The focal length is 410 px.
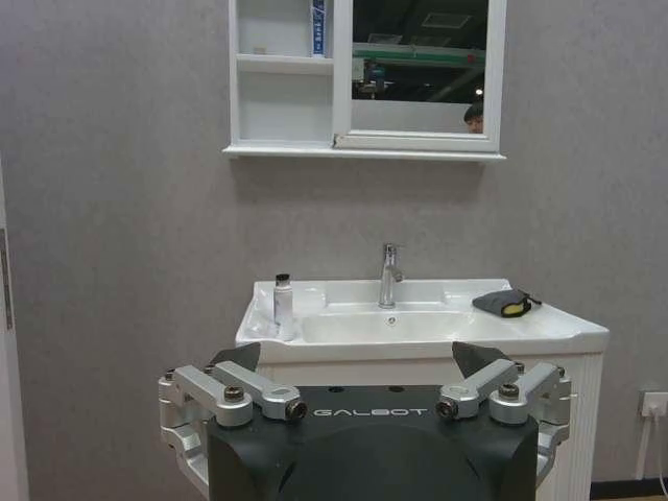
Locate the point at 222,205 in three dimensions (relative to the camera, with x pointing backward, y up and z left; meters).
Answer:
(-1.211, 0.149, 0.333)

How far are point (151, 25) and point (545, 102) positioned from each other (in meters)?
1.19

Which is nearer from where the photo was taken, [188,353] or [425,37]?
[425,37]

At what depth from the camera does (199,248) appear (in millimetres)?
1222

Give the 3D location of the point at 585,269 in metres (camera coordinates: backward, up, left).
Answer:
(-1.352, -0.048, -0.831)

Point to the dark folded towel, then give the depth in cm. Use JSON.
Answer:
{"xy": [501, 303], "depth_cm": 111.5}

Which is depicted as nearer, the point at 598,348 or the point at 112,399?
the point at 598,348

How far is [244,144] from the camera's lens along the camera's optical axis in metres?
1.11

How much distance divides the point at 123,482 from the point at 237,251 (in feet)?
2.77

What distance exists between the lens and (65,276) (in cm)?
119.5

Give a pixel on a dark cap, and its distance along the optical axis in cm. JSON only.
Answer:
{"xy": [283, 278], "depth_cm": 89.8}

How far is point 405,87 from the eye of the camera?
1147mm

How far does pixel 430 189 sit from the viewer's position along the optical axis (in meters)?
1.26

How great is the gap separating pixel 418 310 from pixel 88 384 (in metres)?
1.03

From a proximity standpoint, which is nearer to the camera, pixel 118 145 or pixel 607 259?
pixel 118 145

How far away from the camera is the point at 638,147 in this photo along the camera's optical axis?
1314 millimetres

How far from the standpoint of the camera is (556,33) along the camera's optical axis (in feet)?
4.08

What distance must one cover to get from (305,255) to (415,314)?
0.37 m

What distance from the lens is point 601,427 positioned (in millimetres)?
1421
